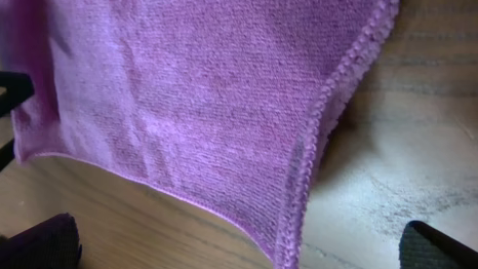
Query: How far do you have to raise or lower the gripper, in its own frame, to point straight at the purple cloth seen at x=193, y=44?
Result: It's 3.6cm up.
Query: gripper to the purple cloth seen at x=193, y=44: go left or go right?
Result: I'm going with left.
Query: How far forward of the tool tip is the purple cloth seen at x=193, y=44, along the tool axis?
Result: Looks like 9.9cm.
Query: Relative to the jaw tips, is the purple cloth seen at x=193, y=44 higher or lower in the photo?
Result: In the photo, the purple cloth seen at x=193, y=44 appears higher than the jaw tips.
